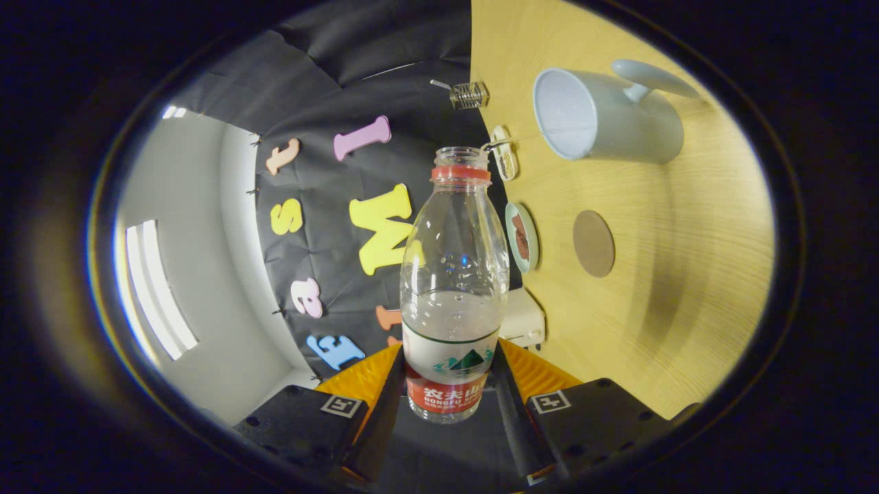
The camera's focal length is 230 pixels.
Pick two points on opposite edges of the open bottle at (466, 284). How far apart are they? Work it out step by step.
Physical size ≈ 5.1 cm
Endpoints: (400, 284), (508, 284)
Size in the image = 508 - 400 = 108 px
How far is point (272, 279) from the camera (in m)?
1.093
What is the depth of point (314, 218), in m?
0.942
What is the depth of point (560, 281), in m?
0.413
